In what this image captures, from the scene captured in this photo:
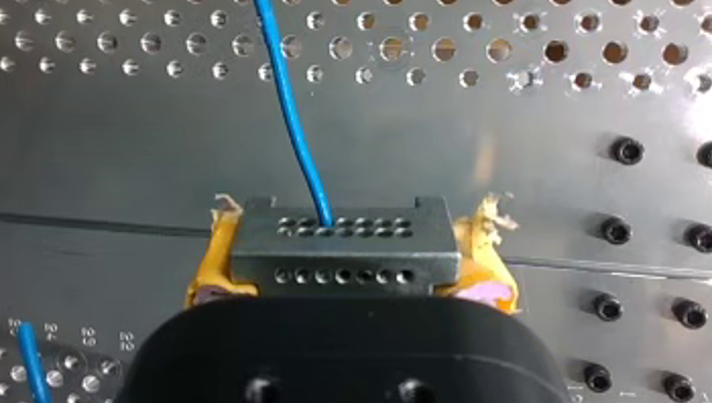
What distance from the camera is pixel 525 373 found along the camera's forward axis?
77 mm

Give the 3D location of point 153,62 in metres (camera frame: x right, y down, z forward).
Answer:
(-0.085, -0.058, 0.253)

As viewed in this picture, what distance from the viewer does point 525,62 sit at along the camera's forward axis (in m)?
0.226

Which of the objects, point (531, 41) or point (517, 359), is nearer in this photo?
point (517, 359)

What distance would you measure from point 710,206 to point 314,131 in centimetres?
15.1

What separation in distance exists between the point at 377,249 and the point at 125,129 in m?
0.187

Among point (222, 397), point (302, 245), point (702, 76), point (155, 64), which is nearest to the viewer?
point (222, 397)

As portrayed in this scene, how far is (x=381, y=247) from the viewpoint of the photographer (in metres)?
0.112

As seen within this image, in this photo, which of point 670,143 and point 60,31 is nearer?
point 670,143

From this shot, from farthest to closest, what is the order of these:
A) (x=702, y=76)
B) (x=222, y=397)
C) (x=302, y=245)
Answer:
(x=702, y=76) → (x=302, y=245) → (x=222, y=397)

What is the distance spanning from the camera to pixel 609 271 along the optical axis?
0.780ft

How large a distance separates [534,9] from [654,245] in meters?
0.099

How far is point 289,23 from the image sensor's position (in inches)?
9.40

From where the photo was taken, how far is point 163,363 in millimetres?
77

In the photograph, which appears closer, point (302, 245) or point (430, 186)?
point (302, 245)

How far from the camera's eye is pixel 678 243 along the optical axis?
23.0 cm

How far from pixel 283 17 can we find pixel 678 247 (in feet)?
0.569

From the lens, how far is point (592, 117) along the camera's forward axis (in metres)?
0.226

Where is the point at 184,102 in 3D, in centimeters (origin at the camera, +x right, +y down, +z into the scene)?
(-7.2, -4.1, 25.4)

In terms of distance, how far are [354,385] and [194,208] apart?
20.4cm

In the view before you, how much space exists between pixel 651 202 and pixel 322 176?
0.126 metres

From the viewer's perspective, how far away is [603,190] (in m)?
0.231

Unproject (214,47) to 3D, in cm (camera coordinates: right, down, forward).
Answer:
(-5.8, -6.2, 24.7)
